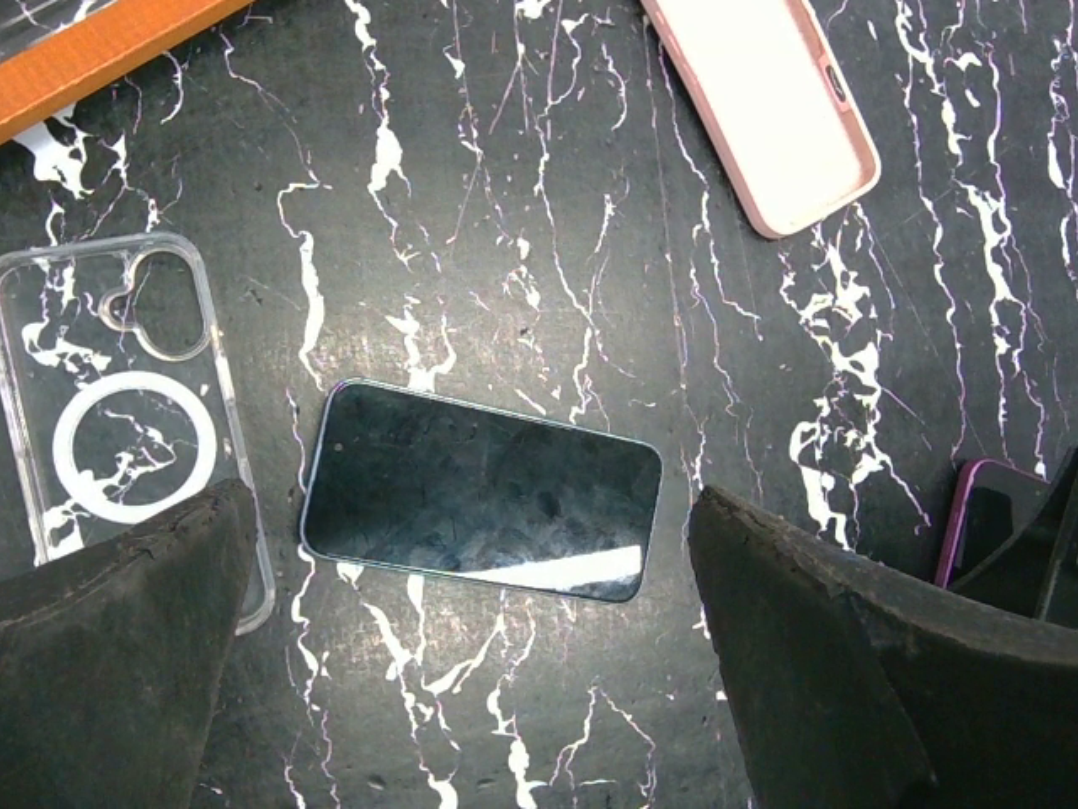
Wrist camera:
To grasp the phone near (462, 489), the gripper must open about 2.7 in.
